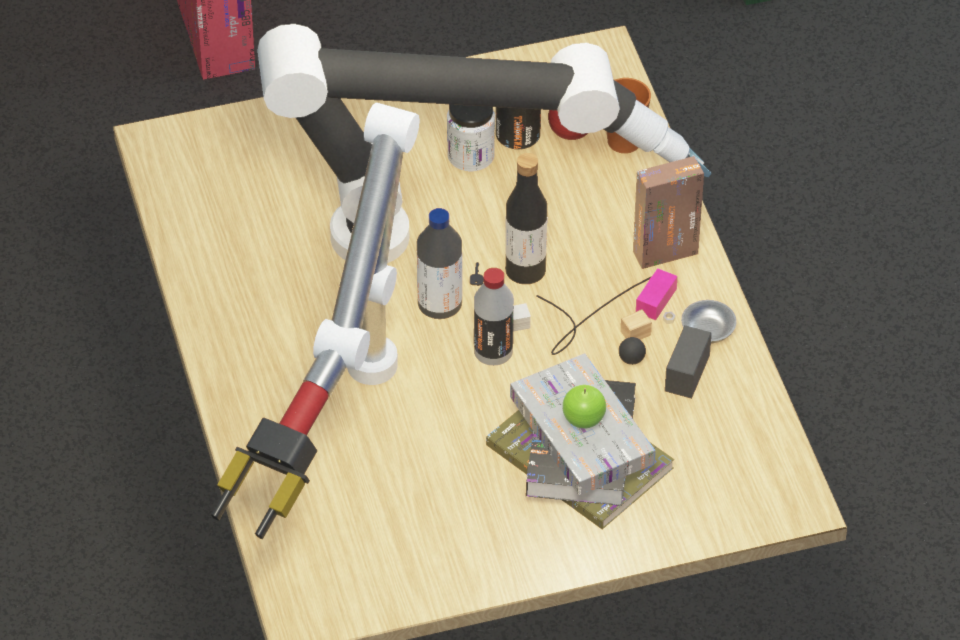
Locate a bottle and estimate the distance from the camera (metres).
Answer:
(526,225), 5.195 metres

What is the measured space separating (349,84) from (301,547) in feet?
2.142

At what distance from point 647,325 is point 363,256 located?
20.95 inches

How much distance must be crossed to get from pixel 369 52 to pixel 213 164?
1.471 feet

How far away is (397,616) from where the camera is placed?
4.895 meters

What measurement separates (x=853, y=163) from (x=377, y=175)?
166.3cm

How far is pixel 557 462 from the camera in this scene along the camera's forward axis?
16.387 feet

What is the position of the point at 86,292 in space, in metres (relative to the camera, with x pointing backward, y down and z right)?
(-6.152, -0.047, -0.669)

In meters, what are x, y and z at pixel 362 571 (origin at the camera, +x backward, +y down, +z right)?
(-4.945, 0.343, -0.160)

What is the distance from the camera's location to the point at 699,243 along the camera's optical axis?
17.538 feet

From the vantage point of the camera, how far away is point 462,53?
6.534m

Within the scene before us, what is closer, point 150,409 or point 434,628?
point 434,628

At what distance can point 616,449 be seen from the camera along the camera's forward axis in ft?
16.335

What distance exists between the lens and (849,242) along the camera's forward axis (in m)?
6.232

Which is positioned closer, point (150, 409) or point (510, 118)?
point (510, 118)

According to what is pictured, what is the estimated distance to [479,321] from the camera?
5.129 metres

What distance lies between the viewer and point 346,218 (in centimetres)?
530.7

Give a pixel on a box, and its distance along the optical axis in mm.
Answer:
(668, 212), 5237 mm
